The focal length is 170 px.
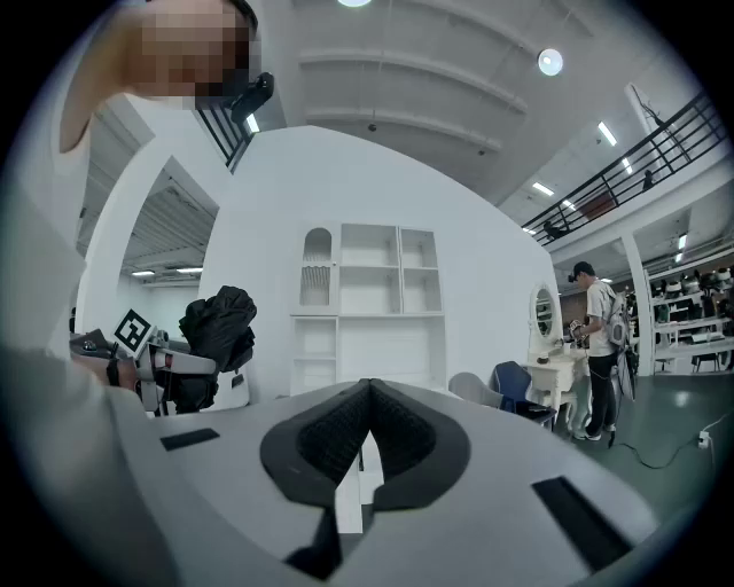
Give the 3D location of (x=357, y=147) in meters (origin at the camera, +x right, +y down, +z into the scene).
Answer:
(-0.148, -1.711, 1.653)

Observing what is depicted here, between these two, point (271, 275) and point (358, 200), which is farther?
point (358, 200)

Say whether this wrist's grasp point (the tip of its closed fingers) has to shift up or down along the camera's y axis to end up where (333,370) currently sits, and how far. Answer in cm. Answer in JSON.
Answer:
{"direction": "down", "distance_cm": 51.2}

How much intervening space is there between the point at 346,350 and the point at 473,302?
3.835 ft

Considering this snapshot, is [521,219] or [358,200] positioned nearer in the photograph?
[358,200]

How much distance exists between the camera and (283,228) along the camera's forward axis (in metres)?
1.360

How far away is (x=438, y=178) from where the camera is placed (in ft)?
5.551

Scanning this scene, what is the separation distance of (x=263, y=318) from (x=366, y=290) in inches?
32.98

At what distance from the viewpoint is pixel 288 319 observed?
4.047ft

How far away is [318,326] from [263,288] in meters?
0.547

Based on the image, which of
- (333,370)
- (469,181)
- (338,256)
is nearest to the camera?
(338,256)

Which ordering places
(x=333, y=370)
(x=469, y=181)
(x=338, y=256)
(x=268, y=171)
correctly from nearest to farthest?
(x=338, y=256) < (x=333, y=370) < (x=268, y=171) < (x=469, y=181)

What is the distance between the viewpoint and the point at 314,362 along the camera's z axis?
3.947ft

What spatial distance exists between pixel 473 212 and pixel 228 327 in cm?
218.6

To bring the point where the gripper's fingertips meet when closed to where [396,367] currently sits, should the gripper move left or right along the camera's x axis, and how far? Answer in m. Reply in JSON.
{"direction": "right", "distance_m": 0.206}

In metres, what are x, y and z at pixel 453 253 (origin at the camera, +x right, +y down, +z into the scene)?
(0.776, -0.375, 1.493)

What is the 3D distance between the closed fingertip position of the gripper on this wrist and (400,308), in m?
1.005

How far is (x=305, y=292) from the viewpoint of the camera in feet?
3.443

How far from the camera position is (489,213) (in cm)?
168.3

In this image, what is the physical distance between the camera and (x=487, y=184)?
4320mm

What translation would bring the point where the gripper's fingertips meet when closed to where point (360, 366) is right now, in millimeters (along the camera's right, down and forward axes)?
(-62, 482, 1119)

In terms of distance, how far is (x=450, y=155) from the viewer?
150.42 inches

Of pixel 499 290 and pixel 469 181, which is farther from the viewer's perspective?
pixel 469 181

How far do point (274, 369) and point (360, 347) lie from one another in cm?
68.0

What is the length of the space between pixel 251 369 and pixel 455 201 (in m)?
2.503

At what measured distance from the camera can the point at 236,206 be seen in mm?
1359

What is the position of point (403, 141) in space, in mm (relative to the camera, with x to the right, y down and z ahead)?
(870, -4021, 3636)
